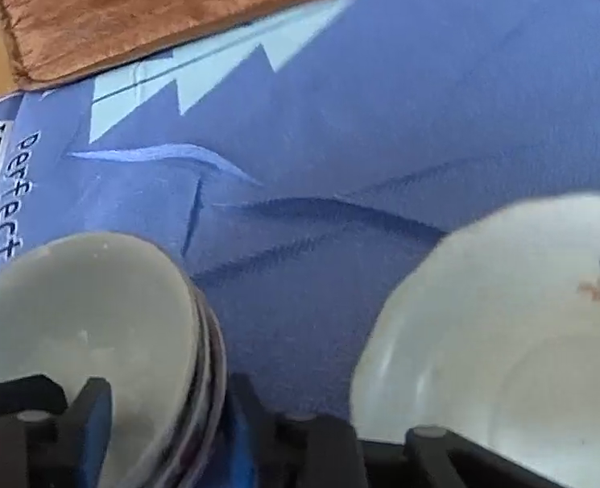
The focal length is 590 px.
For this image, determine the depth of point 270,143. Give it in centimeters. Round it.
Around 25 cm
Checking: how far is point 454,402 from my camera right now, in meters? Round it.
Around 0.15 m
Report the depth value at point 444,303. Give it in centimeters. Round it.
Around 15 cm
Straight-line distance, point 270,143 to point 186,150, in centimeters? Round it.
Around 4 cm
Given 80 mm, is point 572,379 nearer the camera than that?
No
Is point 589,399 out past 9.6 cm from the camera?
Yes
